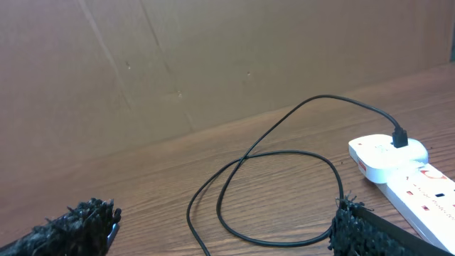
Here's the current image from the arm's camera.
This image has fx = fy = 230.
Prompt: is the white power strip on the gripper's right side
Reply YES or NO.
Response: YES

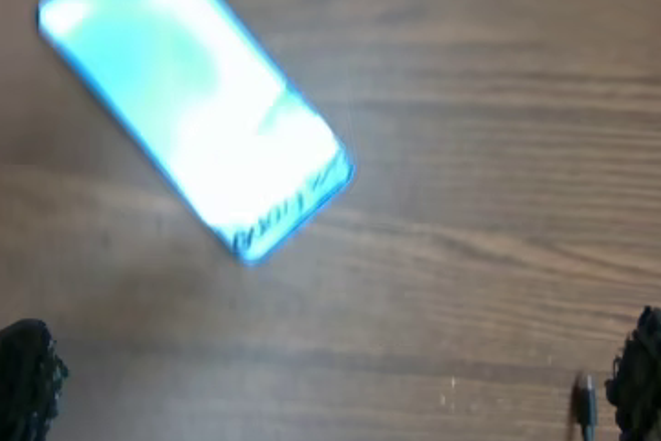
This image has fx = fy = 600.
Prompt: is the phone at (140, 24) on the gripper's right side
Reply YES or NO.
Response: NO

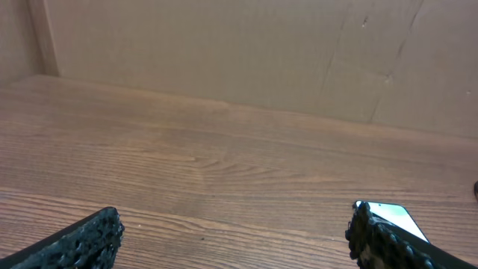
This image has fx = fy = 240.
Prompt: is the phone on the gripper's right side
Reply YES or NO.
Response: YES

